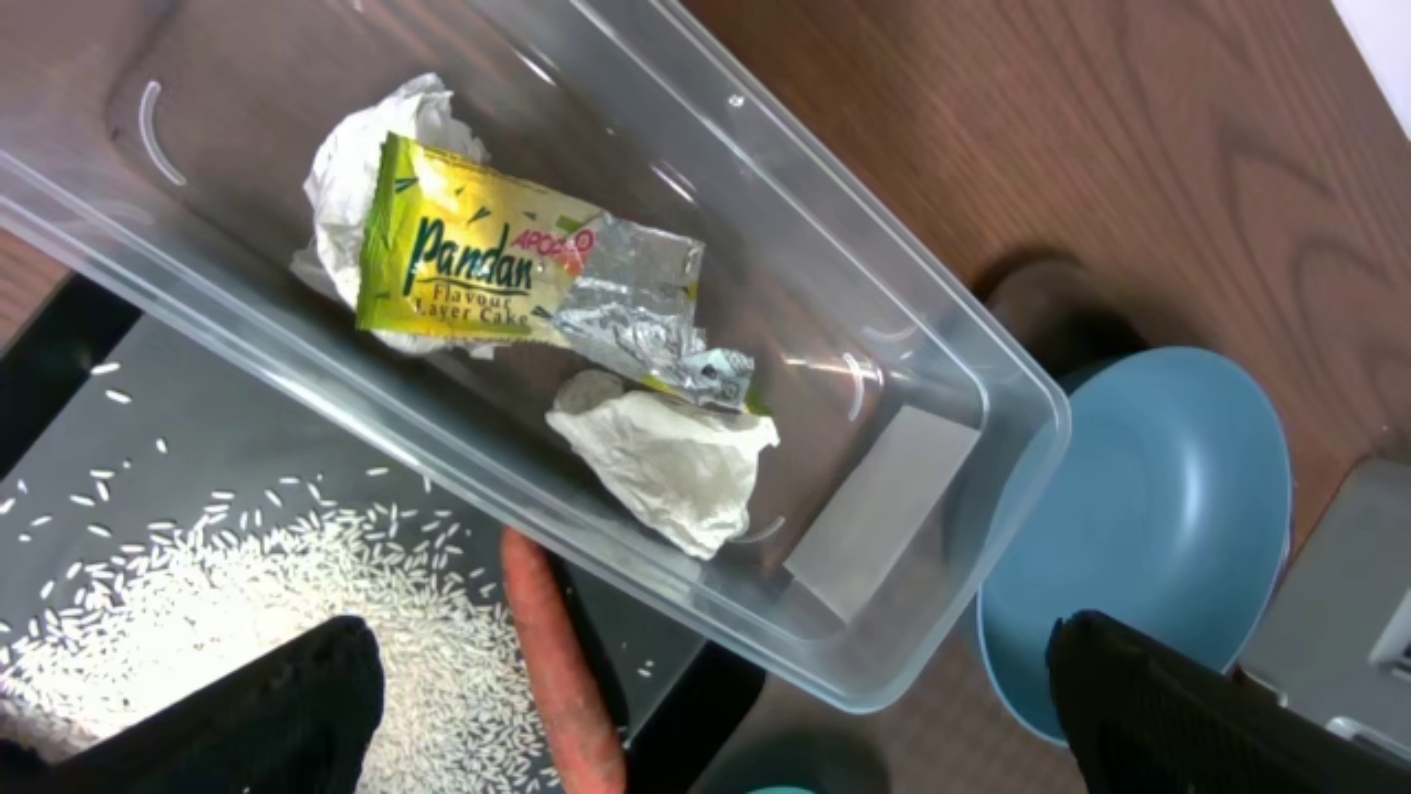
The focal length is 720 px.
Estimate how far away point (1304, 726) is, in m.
0.06
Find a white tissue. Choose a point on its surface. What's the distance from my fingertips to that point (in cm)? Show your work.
Where the fingertips would meet: at (703, 652), depth ≈ 9.5 cm
White tissue: at (669, 451), depth ≈ 26.2 cm
Ahead = object depth − fingertip depth = 26.2 − 9.5 = 16.7 cm
Right of the fingertips ≈ -1.4 cm
Down from the fingertips ≈ -1.5 cm
Total distance = √(ahead² + right² + down²) = √(16.7² + (-1.4)² + (-1.5)²) = 16.8 cm
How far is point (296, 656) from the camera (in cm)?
7.8
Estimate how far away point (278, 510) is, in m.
0.25
